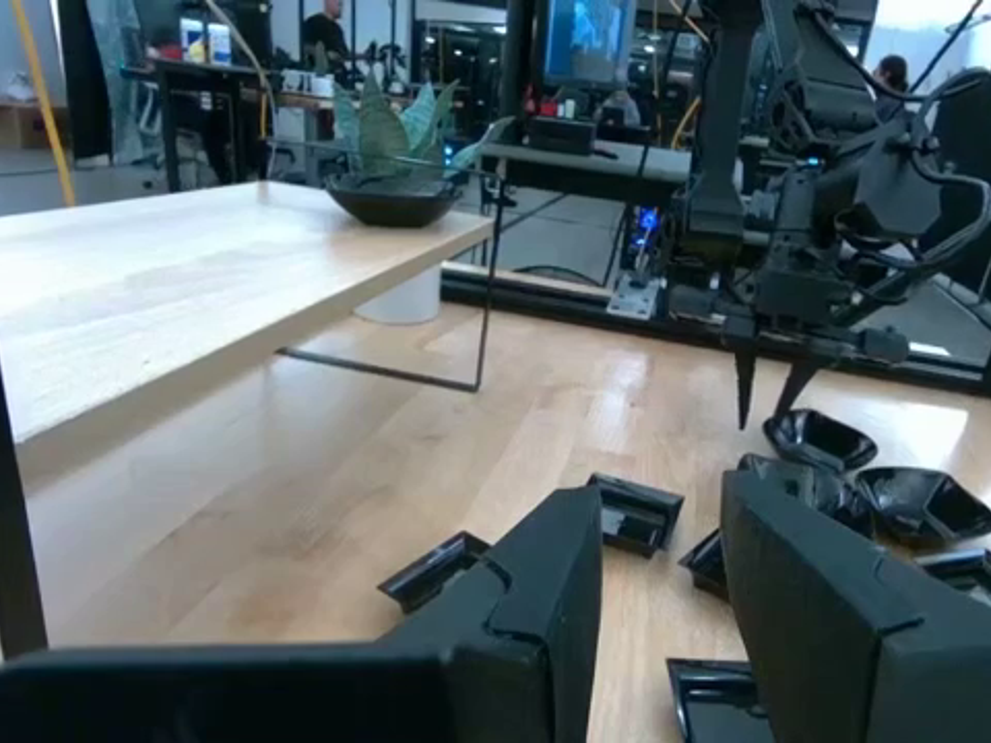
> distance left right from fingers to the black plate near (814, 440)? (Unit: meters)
Right by 0.16 m.
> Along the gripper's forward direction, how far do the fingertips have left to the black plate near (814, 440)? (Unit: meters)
0.37 m.
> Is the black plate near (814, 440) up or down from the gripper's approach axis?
Down.
